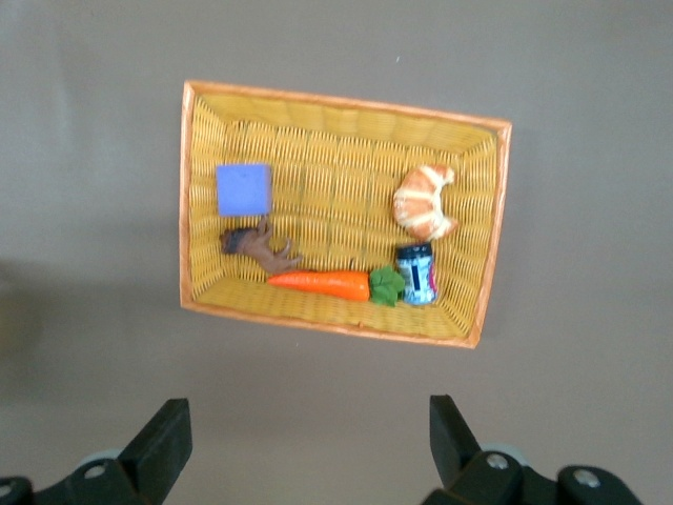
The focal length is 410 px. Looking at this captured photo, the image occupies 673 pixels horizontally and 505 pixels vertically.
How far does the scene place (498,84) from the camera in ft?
1.723

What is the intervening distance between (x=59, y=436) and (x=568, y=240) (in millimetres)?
822

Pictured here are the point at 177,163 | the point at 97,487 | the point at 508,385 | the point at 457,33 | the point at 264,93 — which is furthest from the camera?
the point at 508,385

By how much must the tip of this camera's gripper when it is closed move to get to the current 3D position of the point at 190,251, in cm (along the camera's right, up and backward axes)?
(-17.8, 6.3, -35.4)

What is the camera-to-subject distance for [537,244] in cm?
55.9

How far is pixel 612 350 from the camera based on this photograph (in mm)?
580

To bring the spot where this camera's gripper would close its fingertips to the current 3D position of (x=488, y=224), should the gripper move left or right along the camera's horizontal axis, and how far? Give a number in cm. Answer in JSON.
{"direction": "right", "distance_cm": 19.9}

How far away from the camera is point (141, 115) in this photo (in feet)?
1.807

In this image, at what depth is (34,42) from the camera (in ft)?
1.773

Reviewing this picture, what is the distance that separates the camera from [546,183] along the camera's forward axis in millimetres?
544

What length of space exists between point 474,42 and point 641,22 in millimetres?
206

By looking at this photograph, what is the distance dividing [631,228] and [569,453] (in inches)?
13.65

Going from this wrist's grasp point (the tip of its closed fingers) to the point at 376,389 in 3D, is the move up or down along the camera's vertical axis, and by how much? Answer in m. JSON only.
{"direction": "down", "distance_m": 0.142}

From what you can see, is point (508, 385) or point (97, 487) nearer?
point (97, 487)

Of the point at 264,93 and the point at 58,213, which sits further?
the point at 58,213

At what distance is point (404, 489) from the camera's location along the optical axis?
2.071 ft

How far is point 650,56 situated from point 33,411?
1.014 meters

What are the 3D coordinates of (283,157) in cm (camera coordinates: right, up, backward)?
(-7.5, 13.1, -54.9)

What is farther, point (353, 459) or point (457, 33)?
point (353, 459)

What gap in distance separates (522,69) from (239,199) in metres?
0.398

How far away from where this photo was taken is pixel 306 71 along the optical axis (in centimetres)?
53.2

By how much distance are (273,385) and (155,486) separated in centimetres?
51.0

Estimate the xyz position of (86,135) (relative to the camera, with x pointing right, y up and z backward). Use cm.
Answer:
(-34.9, 16.5, -55.8)

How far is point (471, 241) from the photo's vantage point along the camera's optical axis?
0.539 metres

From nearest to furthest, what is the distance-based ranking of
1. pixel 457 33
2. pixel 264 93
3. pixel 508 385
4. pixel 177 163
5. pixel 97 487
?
pixel 97 487 < pixel 264 93 < pixel 457 33 < pixel 177 163 < pixel 508 385

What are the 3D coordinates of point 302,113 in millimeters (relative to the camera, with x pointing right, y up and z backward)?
(-45, 173, -499)

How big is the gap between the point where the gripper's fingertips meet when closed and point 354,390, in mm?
467
